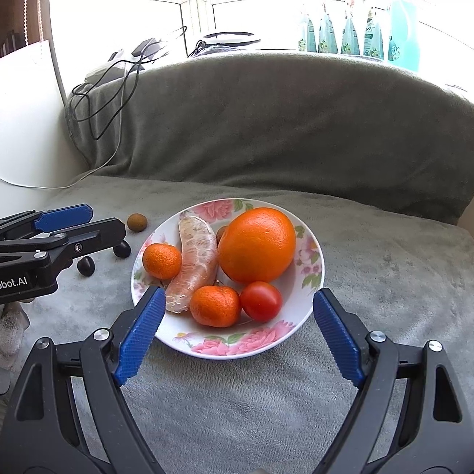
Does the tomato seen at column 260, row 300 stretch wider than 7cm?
no

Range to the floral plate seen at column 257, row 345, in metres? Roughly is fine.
It's roughly 0.14m from the lens.

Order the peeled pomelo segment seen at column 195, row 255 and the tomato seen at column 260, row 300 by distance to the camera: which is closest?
The tomato is closer to the camera.

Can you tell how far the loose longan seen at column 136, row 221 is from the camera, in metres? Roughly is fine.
The loose longan seen at column 136, row 221 sits about 0.28m away.

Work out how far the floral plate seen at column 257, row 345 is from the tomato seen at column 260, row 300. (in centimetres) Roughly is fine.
Roughly 3cm in a straight line.

